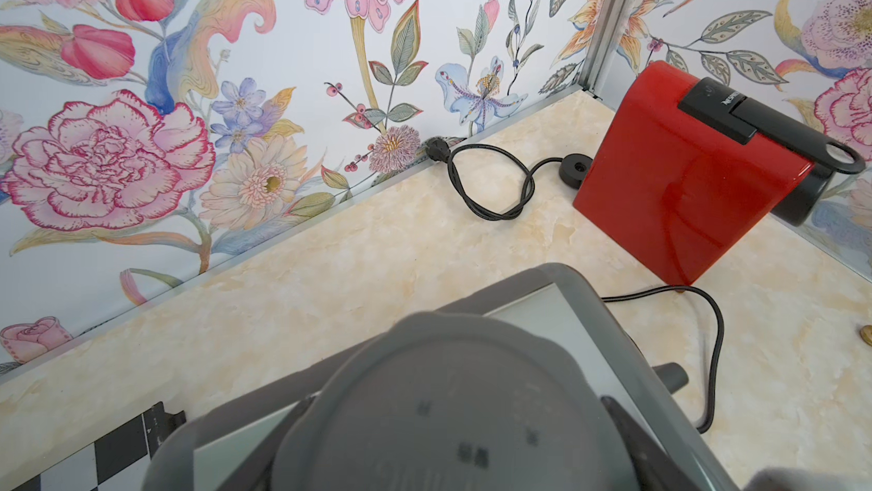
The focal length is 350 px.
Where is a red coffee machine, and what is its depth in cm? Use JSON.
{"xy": [701, 160], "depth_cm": 36.5}
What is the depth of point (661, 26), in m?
0.619
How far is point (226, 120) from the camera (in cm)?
36.4
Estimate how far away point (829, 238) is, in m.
0.555
